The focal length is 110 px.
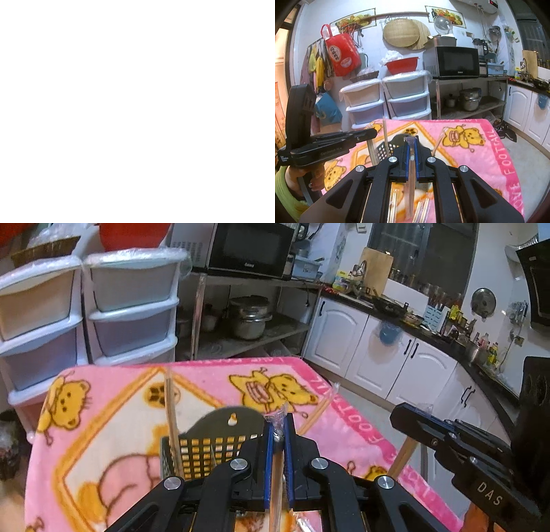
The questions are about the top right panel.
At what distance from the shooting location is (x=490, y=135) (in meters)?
0.41

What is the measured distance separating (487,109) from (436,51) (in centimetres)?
87.5

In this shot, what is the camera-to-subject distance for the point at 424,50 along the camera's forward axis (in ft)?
3.29

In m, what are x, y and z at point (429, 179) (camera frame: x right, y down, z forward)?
(0.013, 0.049, 0.065)

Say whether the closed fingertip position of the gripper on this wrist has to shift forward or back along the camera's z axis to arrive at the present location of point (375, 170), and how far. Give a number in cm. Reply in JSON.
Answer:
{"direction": "back", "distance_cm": 6.2}

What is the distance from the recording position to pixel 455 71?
75.8 cm

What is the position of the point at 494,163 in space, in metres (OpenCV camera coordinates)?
(0.313, 0.190, 0.269)

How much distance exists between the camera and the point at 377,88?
2.589ft

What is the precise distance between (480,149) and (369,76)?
33.80 inches

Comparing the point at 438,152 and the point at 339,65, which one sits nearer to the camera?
the point at 438,152

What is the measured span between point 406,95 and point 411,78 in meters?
0.14

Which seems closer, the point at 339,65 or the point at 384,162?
the point at 384,162

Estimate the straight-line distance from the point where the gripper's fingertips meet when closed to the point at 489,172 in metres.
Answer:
0.34

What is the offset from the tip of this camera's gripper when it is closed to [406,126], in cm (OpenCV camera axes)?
(-3.0, 4.7, 51.3)

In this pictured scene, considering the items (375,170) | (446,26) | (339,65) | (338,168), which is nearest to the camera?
(375,170)

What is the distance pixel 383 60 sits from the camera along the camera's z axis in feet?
2.39

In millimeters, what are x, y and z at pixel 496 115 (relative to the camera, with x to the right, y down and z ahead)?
(1209, 40, 1151)

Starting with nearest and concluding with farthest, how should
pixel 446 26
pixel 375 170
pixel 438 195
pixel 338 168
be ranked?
pixel 438 195, pixel 375 170, pixel 338 168, pixel 446 26

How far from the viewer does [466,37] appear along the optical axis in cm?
102.6

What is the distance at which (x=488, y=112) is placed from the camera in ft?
3.67

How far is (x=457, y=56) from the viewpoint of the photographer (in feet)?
2.32

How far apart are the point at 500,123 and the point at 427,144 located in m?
1.36

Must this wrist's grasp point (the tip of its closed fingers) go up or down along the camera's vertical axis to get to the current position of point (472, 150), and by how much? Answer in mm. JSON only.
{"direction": "down", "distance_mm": 121}

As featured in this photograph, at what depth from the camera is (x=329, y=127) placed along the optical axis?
95.9 cm

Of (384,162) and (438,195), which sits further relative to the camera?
(384,162)

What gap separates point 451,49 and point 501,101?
1.11 metres

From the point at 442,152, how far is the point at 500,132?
1330 mm
